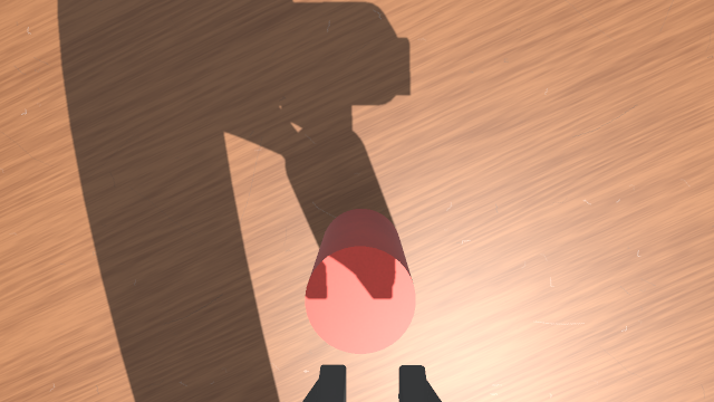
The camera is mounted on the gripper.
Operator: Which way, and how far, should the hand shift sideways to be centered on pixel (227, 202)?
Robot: left by 2.5 inches
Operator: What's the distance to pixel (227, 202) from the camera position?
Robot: 10.7 inches
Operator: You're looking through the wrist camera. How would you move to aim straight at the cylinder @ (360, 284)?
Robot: left by 0.1 inches; up by 0.3 inches
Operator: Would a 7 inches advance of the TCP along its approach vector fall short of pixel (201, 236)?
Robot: no
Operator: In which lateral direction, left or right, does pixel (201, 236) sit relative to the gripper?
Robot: left
